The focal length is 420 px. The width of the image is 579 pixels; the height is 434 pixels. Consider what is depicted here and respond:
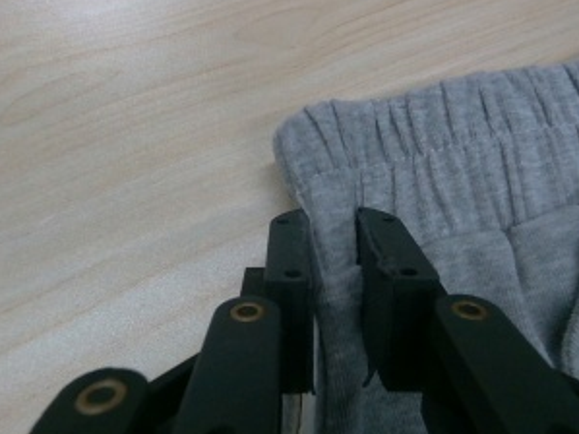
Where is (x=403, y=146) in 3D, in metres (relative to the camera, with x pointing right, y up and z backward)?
(0.030, 0.018, -0.108)

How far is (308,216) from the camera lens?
99 millimetres

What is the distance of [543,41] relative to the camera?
0.147 meters

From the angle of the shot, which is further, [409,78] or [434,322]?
[409,78]

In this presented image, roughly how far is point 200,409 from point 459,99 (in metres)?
0.102

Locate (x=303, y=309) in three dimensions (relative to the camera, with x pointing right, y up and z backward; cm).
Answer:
(0.3, -1.7, -7.6)

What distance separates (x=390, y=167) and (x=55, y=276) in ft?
0.303

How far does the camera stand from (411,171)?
104 mm

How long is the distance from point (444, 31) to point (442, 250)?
9.3 cm

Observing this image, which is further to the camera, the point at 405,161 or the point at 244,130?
the point at 244,130

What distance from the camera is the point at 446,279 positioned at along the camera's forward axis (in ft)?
0.291

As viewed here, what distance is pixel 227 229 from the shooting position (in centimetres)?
11.9

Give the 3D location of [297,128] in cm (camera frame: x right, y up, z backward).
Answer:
(0.2, 2.3, -10.8)

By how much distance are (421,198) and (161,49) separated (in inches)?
3.78

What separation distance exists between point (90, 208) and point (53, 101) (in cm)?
3.8

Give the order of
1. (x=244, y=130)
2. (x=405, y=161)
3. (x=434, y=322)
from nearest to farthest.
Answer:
1. (x=434, y=322)
2. (x=405, y=161)
3. (x=244, y=130)

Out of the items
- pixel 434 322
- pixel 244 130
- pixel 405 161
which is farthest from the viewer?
pixel 244 130

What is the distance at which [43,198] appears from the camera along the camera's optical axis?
119 millimetres

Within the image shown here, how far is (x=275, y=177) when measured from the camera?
4.56 inches

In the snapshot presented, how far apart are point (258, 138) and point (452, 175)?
0.189 ft

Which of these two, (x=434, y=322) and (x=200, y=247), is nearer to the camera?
(x=434, y=322)

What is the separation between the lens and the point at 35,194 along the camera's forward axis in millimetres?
119

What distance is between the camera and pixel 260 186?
122 mm
